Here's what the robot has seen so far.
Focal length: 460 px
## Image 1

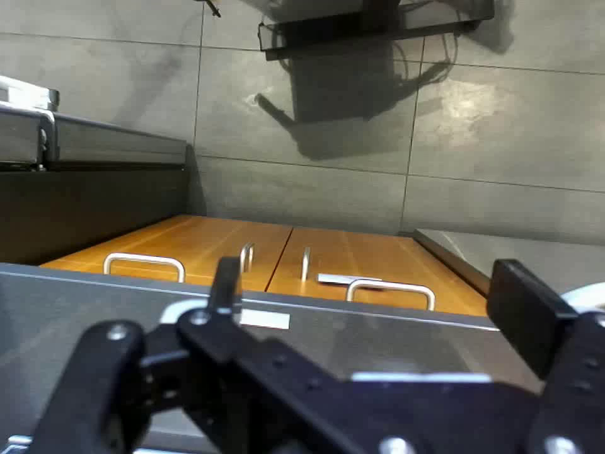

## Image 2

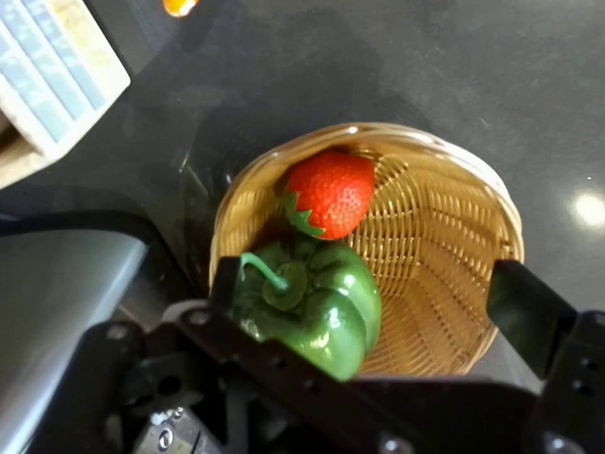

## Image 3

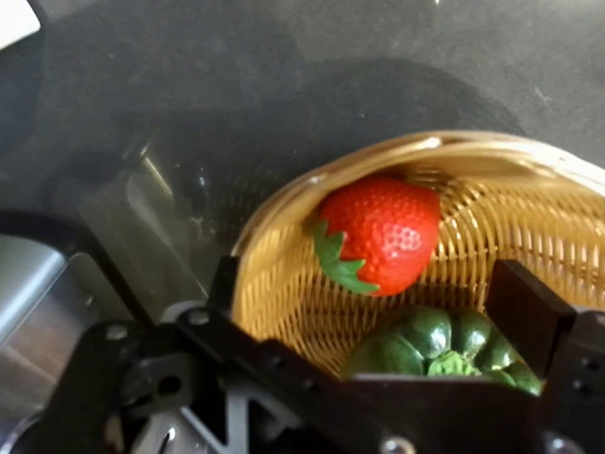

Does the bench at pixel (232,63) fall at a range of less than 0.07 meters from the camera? No
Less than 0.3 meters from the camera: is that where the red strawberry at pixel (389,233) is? Yes
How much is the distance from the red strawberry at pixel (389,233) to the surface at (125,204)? 0.13 meters
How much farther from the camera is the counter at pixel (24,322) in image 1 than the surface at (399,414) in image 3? 0.39 meters
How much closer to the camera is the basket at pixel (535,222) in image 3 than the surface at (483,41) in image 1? 1.03 meters
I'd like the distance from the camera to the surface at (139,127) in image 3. 0.20 meters
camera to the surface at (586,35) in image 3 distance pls 0.16 meters
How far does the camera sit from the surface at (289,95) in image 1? 1.25 meters
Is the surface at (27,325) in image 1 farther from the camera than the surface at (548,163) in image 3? Yes
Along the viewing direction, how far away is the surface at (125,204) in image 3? 0.22 meters
